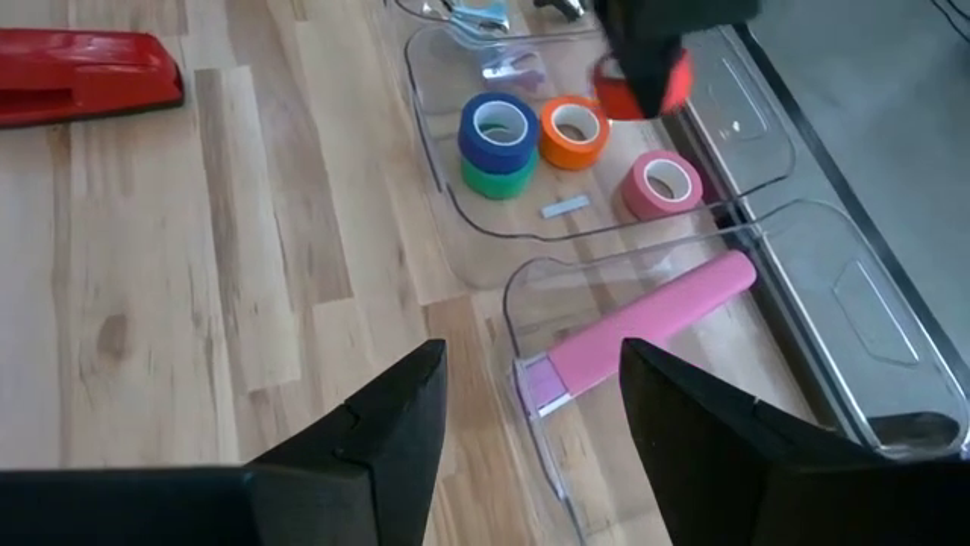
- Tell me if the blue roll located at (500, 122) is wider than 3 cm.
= yes
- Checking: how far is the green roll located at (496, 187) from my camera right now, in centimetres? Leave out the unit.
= 39.7
